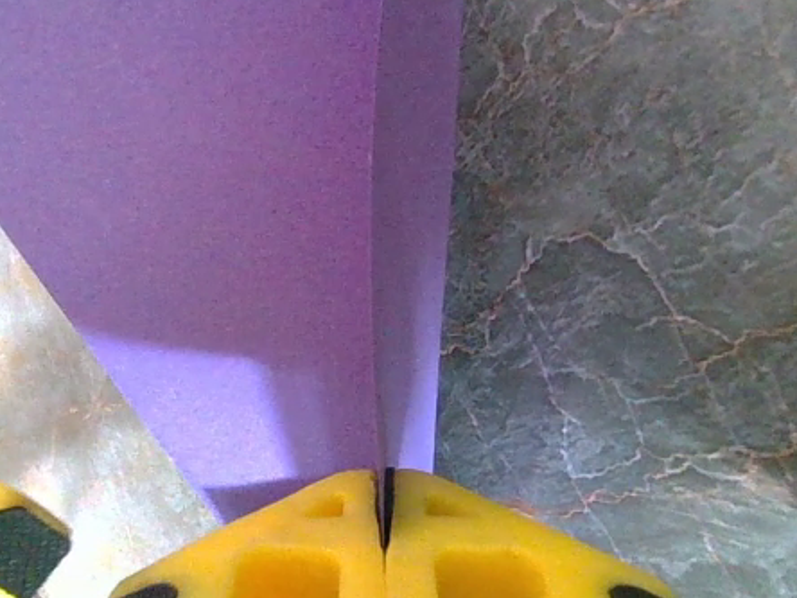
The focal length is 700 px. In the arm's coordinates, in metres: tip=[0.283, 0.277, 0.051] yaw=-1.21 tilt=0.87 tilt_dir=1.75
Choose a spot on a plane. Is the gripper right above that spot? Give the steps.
Plane: at (223, 160)
Going straight down, the gripper lands at: (553, 415)
Error right in the picture ~ -0.027 m
Error up in the picture ~ 0.043 m
Picture right, in the arm's axes = (cos(yaw), sin(yaw)) = (cos(-1.21), sin(-1.21)) = (0.353, -0.936)
Picture up, in the arm's axes = (-sin(yaw), cos(yaw)) = (0.936, 0.353)
Move = error right * picture right + error up * picture up = -0.027 * (0.353, -0.936) + 0.043 * (0.936, 0.353) = (0.031, 0.040) m
Goal = tip + move = (0.283, 0.277) + (0.031, 0.040) = (0.314, 0.317) m
Distance to move = sqrt(0.031**2 + 0.040**2) = 0.051 m
Lined up (within 0.02 m)? 0.051 >= 0.02, so no
